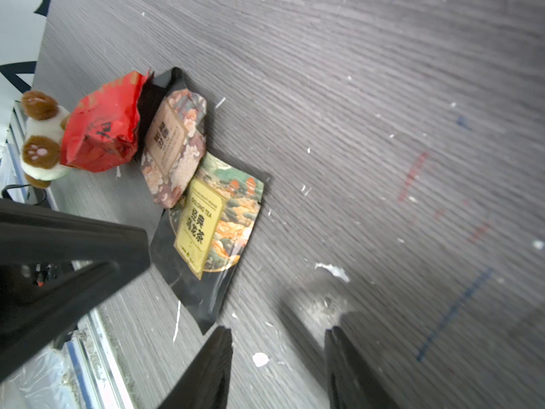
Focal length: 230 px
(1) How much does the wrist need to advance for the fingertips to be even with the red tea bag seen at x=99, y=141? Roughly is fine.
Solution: 0.10 metres
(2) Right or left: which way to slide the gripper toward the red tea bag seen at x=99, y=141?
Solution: left
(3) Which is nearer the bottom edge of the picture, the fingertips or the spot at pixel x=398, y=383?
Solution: the spot at pixel x=398, y=383
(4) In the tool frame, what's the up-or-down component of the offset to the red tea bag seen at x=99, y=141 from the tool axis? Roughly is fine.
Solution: up by 0.05 metres
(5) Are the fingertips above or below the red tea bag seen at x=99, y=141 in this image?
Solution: below
